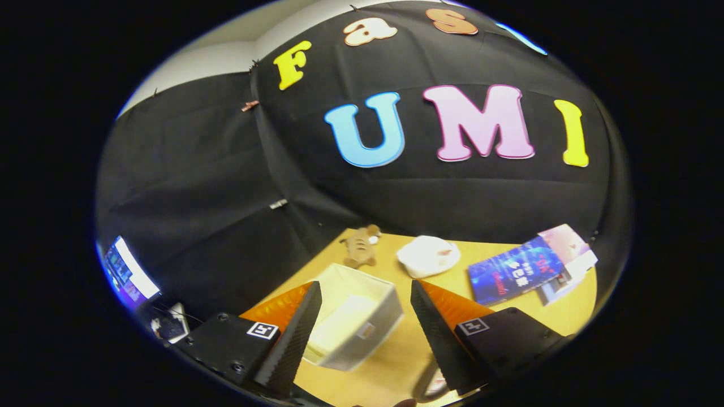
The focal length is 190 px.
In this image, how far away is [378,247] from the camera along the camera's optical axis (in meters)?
0.757

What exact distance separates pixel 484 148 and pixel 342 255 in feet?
2.440

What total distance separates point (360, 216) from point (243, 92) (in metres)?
1.242

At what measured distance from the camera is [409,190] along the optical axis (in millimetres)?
734

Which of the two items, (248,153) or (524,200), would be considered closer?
(524,200)

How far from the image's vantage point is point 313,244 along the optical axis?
1178 mm

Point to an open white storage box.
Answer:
(353,325)

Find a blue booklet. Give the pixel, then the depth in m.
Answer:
[512,277], 0.344 m

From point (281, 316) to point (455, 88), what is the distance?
0.737 metres

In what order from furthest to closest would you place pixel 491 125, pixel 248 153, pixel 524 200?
pixel 248 153 > pixel 524 200 > pixel 491 125

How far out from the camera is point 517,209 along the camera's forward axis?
0.538 meters

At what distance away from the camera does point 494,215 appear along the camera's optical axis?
0.600 metres

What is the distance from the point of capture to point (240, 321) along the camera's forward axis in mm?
62

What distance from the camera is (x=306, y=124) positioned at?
0.796 metres

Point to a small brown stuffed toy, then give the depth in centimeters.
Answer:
(360, 247), 69.2 centimeters

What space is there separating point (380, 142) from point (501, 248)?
64.9cm

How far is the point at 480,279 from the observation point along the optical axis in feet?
1.338

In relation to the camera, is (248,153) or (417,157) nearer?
(417,157)

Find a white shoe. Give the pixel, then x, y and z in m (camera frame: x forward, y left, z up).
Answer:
[428, 255], at (0.492, -0.175, -0.146)

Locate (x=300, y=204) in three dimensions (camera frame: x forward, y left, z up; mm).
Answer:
(1084, 407, 41)

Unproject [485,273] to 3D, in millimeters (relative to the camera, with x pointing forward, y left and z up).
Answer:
(413, -332, -202)
